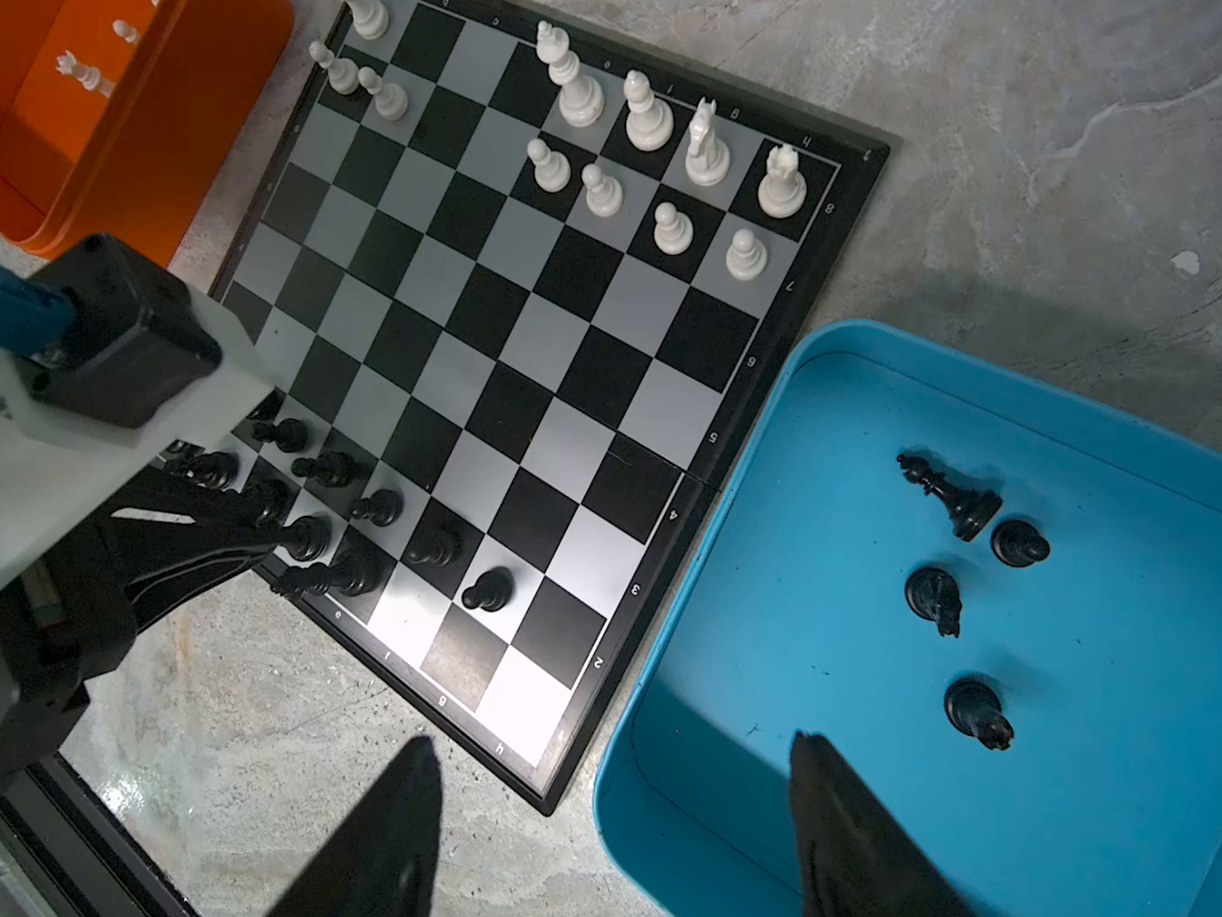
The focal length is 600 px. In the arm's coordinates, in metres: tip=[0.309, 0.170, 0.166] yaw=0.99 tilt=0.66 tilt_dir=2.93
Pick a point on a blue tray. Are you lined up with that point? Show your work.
Blue tray: pixel (1202, 818)
Going straight down, the gripper lands at: (707, 613)
Offset right in the image ≈ 0.160 m
Offset up in the image ≈ -0.056 m
Image right, in the arm's axes = (cos(yaw), sin(yaw)) = (cos(0.99), sin(0.99)) = (0.549, 0.836)
Image up, in the arm's axes = (-sin(yaw), cos(yaw)) = (-0.836, 0.549)
Move = offset right * image right + offset up * image up = 0.160 * (0.549, 0.836) + (-0.056) * (-0.836, 0.549) = (0.135, 0.103) m
Goal = tip + move = (0.309, 0.170) + (0.135, 0.103) = (0.444, 0.273) m
Distance to move = sqrt(0.135^2 + 0.103^2) = 0.170 m
Lined up (within 0.02 m)? 0.170 >= 0.02, so no
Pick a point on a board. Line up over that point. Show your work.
Board: pixel (531, 369)
Going straight down, the gripper lands at: (707, 613)
Offset right in the image ≈ -0.073 m
Offset up in the image ≈ 0.096 m
Image right, in the arm's axes = (cos(yaw), sin(yaw)) = (cos(0.99), sin(0.99)) = (0.549, 0.836)
Image up, in the arm's axes = (-sin(yaw), cos(yaw)) = (-0.836, 0.549)
Move = offset right * image right + offset up * image up = -0.073 * (0.549, 0.836) + 0.096 * (-0.836, 0.549) = (-0.120, -0.008) m
Goal = tip + move = (0.309, 0.170) + (-0.120, -0.008) = (0.189, 0.162) m
Distance to move = sqrt((-0.120)^2 + (-0.008)^2) = 0.120 m
Lined up before the move (within 0.02 m)? 0.120 >= 0.02, so no
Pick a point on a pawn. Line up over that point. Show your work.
Pawn: pixel (602, 191)
Going straight down, the gripper lands at: (707, 613)
Offset right in the image ≈ -0.038 m
Offset up in the image ≈ 0.163 m
Image right, in the arm's axes = (cos(yaw), sin(yaw)) = (cos(0.99), sin(0.99)) = (0.549, 0.836)
Image up, in the arm's axes = (-sin(yaw), cos(yaw)) = (-0.836, 0.549)
Move = offset right * image right + offset up * image up = -0.038 * (0.549, 0.836) + 0.163 * (-0.836, 0.549) = (-0.157, 0.058) m
Goal = tip + move = (0.309, 0.170) + (-0.157, 0.058) = (0.152, 0.228) m
Distance to move = sqrt((-0.157)^2 + 0.058^2) = 0.167 m
Lined up before the move (within 0.02 m)? 0.167 >= 0.02, so no
